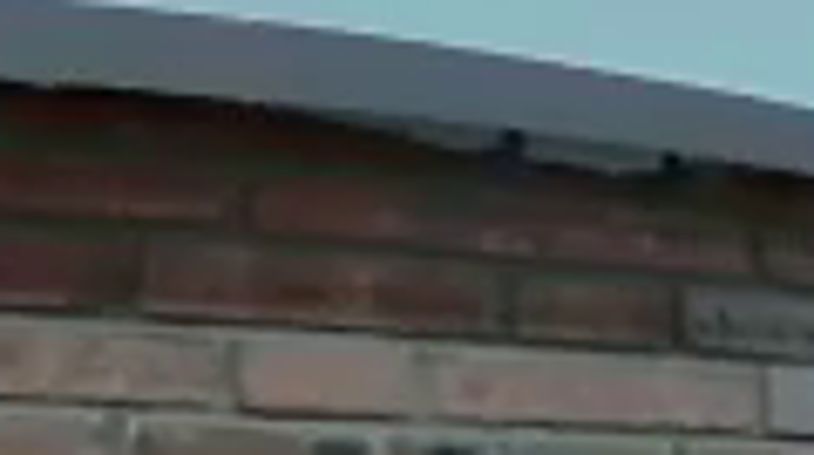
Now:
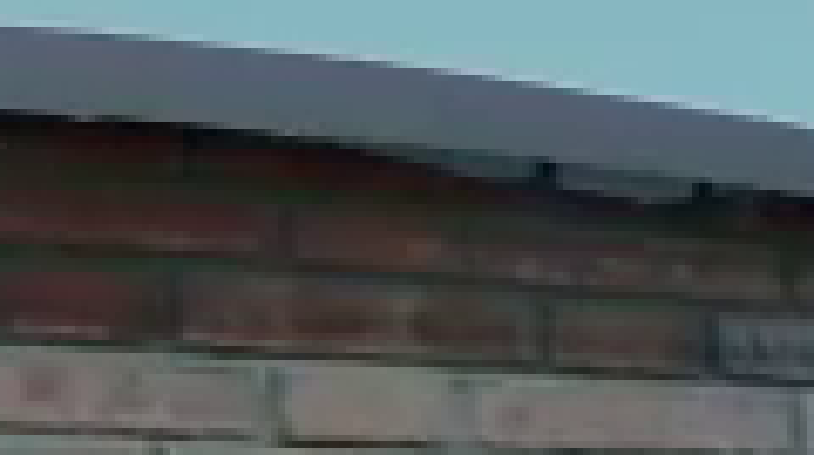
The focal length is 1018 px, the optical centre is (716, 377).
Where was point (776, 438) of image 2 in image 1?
[742, 412]
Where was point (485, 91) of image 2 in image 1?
[447, 60]
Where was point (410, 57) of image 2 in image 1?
[372, 25]
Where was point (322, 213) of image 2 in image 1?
[285, 182]
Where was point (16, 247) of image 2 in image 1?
out of view
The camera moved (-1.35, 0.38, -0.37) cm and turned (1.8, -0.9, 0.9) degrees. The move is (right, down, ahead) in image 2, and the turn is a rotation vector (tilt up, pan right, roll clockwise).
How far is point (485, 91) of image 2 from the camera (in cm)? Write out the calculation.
Match in image 1: (447, 60)
Lens distortion: too large to triangulate
Estimated depth ≈ 55.9 cm
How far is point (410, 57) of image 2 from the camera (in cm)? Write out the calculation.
Match in image 1: (372, 25)
Lens distortion: too large to triangulate
Estimated depth ≈ 53.2 cm
